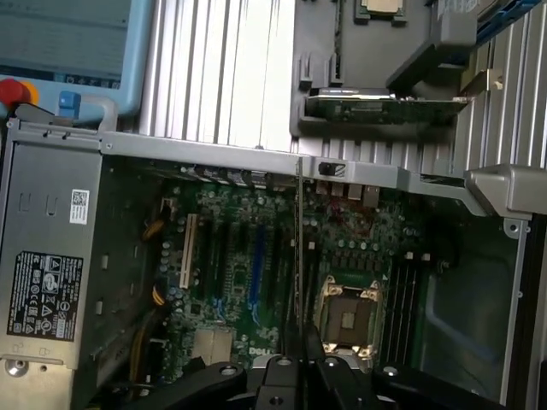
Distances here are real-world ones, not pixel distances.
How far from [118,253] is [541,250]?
347mm

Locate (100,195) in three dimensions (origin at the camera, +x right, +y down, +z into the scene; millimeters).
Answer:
(-132, -11, 256)

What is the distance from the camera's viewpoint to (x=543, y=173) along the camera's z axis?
0.256 metres

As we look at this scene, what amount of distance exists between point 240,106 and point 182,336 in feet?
0.947

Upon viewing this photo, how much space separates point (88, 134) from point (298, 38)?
28.2cm

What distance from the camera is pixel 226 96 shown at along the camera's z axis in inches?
16.47

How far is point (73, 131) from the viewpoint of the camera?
0.250 metres

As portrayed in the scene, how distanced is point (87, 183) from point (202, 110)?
20.2cm

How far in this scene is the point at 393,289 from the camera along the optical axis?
15.87 inches

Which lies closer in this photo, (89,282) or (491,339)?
(89,282)

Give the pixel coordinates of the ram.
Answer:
[298, 257]

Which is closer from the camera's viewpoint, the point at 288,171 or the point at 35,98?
the point at 288,171

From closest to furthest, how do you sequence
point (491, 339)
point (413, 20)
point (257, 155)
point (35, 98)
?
point (257, 155) → point (491, 339) → point (35, 98) → point (413, 20)

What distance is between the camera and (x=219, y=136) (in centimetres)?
41.7

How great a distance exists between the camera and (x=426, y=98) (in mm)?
414

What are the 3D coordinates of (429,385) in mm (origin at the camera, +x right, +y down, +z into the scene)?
(44, 49, 93)

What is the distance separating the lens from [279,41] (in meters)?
0.421

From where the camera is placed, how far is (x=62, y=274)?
0.251 m
